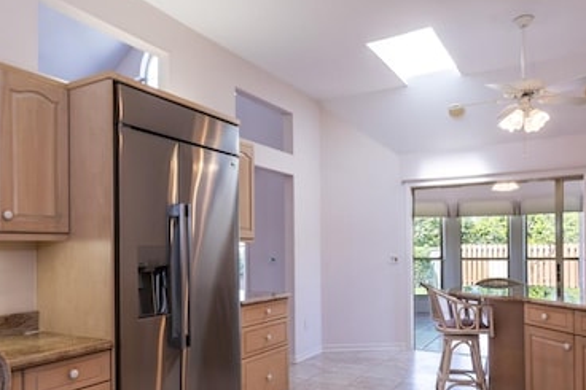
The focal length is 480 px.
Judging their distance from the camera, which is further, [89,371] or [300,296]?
[300,296]

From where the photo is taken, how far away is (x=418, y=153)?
6.03 m

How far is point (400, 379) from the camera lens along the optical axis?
177 inches

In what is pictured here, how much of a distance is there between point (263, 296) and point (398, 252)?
2.69 m

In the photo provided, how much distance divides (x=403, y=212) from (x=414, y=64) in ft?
5.72

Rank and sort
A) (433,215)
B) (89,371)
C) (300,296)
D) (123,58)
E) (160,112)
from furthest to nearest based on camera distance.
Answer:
1. (433,215)
2. (123,58)
3. (300,296)
4. (160,112)
5. (89,371)

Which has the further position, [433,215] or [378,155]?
[433,215]

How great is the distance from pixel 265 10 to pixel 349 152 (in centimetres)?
259

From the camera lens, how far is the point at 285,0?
3.64 m

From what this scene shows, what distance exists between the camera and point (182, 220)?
2662mm

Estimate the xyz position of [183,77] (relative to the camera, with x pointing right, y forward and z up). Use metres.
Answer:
(-0.88, 3.91, 0.93)

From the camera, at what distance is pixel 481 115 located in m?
5.40

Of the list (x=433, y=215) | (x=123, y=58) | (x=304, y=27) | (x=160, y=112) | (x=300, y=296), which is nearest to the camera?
(x=160, y=112)

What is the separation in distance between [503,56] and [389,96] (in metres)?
1.26

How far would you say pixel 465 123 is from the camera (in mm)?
5564

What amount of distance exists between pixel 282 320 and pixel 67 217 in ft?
6.46

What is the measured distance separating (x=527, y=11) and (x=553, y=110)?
5.45 feet

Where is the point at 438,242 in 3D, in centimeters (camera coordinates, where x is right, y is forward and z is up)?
(279, 939, -96)

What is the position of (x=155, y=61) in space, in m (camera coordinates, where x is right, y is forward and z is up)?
(-1.12, 3.93, 1.06)

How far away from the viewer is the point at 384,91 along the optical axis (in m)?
5.58

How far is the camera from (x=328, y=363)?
5144 millimetres

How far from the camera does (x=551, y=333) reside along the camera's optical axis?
10.4 feet

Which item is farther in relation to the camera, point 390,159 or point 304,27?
point 390,159
